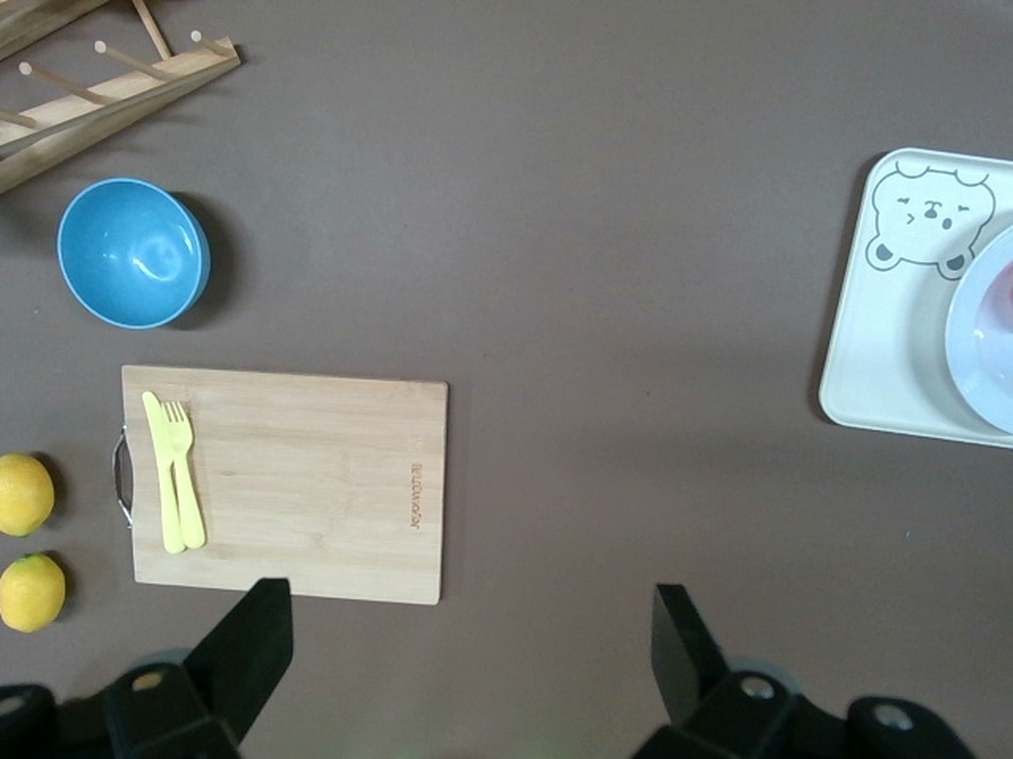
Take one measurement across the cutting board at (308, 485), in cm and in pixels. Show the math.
Physical size ~ 32.4 cm
Edges: (133, 475), (441, 494)
Size in the image = sqrt((441 - 133)**2 + (494 - 475)**2) = 309 px
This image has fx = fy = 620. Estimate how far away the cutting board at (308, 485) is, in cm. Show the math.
Distance = focal length * physical size / size in the image = 620 * 32.4 / 309 = 65.0 cm
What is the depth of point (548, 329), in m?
0.61
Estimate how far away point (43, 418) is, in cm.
63.9
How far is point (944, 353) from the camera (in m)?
0.60
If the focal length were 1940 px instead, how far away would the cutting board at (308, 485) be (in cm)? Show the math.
Distance = focal length * physical size / size in the image = 1940 * 32.4 / 309 = 203.4 cm
